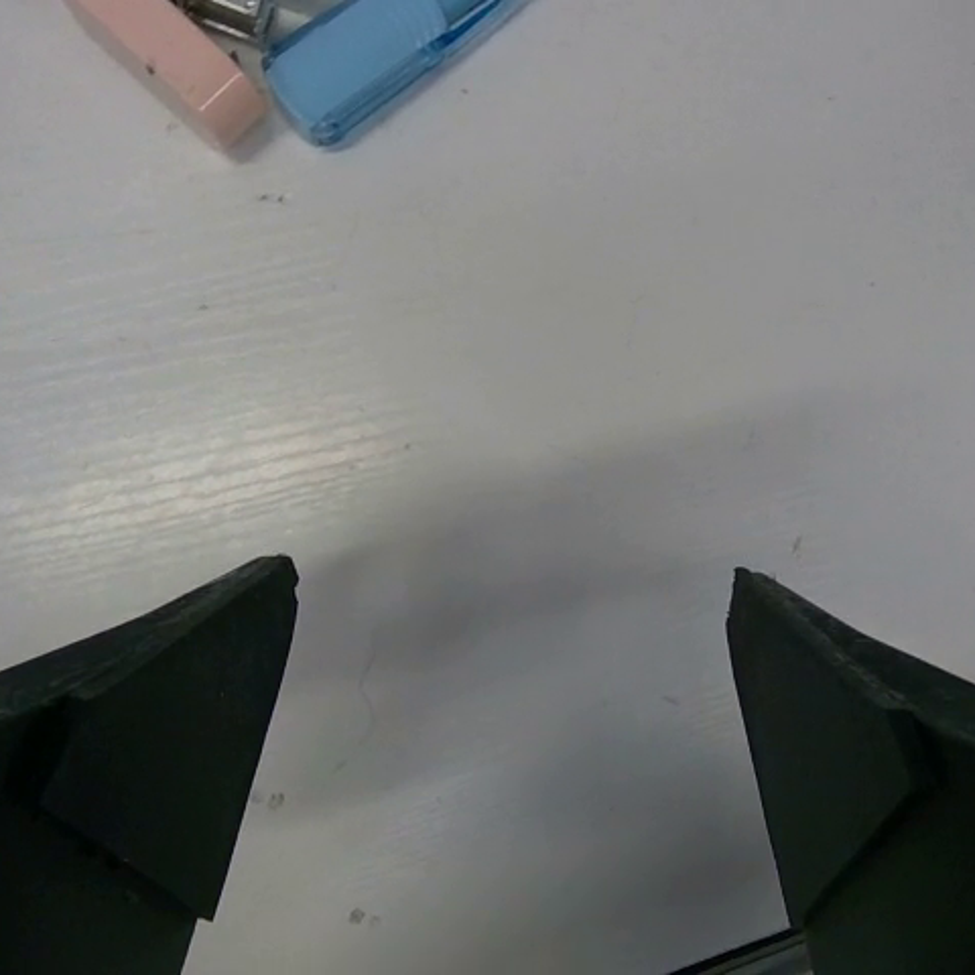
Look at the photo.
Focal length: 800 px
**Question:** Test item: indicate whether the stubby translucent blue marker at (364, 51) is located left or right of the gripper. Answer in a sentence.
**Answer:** I'd say left.

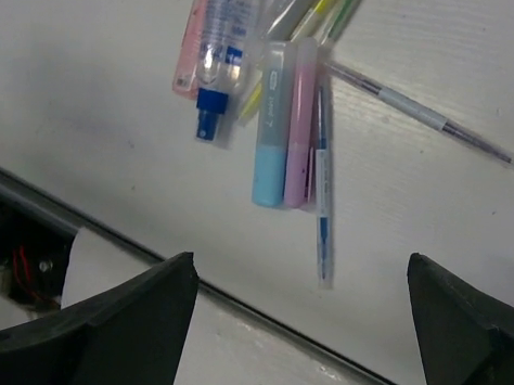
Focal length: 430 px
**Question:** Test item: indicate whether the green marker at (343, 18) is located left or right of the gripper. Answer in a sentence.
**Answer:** I'd say right.

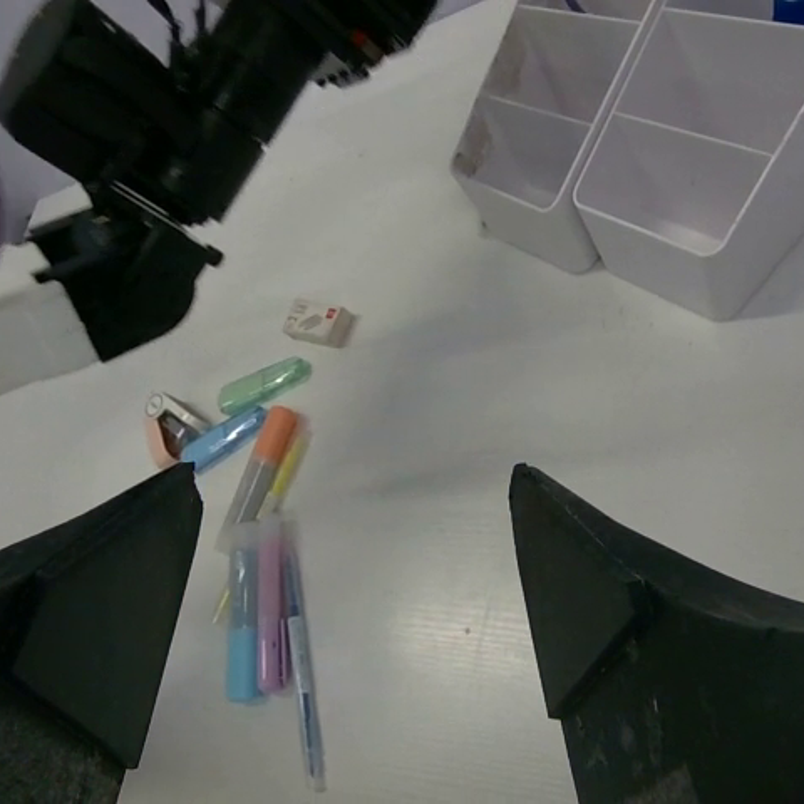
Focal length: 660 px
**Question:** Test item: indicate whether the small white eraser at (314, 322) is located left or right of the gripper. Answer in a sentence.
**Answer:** I'd say left.

